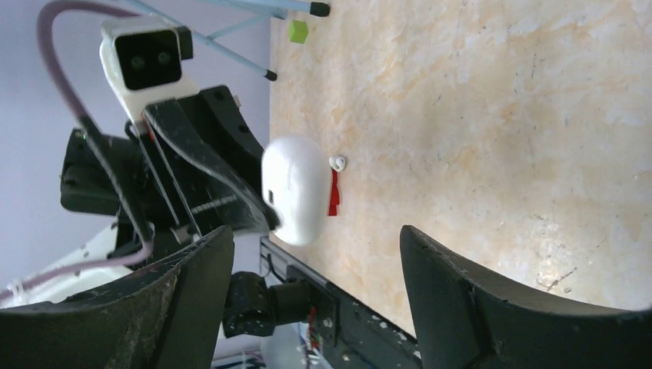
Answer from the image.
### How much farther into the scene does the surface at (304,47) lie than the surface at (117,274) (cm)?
~25.3cm

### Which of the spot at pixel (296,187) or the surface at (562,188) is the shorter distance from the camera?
the spot at pixel (296,187)

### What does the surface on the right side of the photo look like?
Pale, with brownish marbled patches

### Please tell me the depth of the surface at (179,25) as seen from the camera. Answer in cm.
~23.9cm

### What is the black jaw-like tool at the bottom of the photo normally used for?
Gripping and picking things up

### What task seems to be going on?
A robot handling a small object

